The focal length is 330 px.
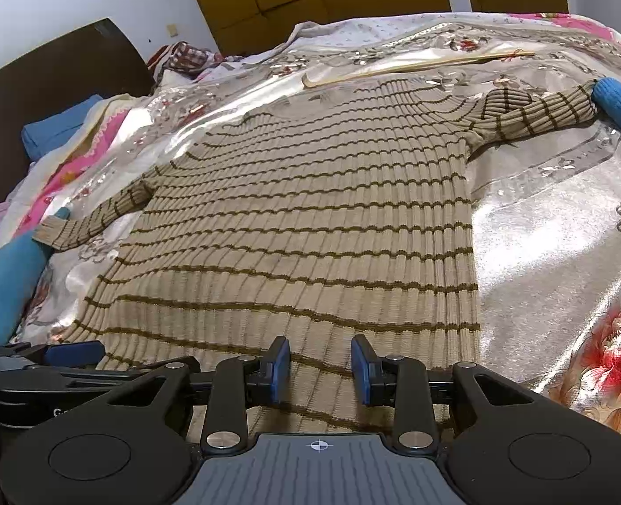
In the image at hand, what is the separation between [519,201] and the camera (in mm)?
214

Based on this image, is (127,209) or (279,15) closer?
(127,209)

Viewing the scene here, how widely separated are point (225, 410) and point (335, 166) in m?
0.27

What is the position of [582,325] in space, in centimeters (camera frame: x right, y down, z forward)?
(13.8, 3.6, 12.2)

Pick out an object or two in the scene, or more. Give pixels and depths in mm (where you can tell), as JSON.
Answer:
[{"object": "shiny floral bedspread", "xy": [561, 242], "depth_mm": 173}, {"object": "dark headboard", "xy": [34, 92]}]

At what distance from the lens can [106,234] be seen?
40.9 cm

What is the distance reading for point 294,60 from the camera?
716 millimetres

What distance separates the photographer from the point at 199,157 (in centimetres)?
45.9

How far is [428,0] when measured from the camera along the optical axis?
1570mm

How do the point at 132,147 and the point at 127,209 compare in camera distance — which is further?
the point at 132,147

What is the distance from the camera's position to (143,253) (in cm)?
30.9

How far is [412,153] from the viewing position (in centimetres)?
29.3

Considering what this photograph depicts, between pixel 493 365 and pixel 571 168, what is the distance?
0.20 meters

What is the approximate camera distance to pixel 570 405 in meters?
0.11

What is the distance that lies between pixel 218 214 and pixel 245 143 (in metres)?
0.18

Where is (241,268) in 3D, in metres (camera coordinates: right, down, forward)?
(-0.049, 0.011, 0.228)

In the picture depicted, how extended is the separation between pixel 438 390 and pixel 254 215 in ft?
0.75

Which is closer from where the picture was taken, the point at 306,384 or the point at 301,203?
the point at 306,384
